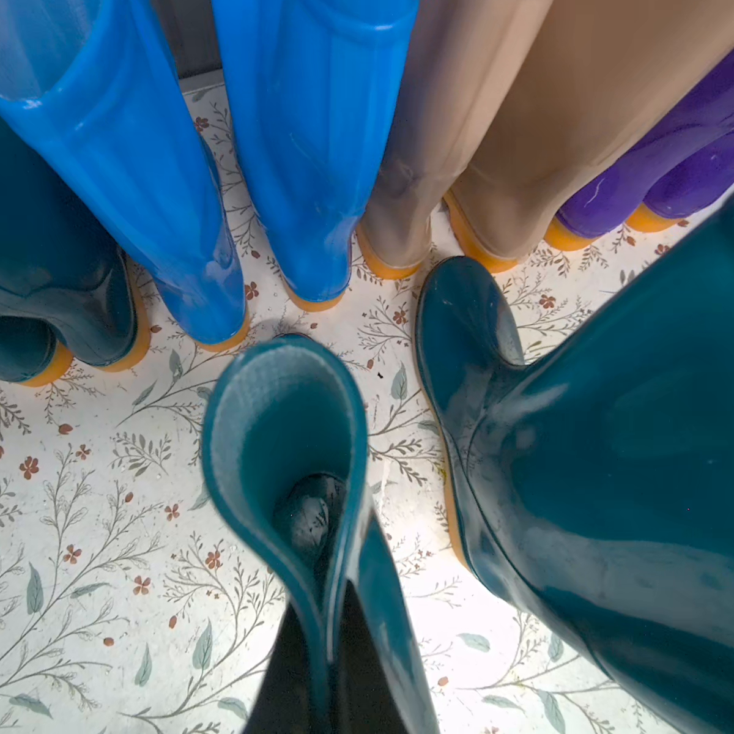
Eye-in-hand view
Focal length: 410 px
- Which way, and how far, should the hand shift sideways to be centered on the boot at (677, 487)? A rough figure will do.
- 113 mm to the right
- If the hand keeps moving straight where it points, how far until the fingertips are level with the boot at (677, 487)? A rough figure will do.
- approximately 38 mm
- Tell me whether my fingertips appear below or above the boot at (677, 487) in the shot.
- below
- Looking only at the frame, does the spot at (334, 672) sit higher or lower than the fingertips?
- lower
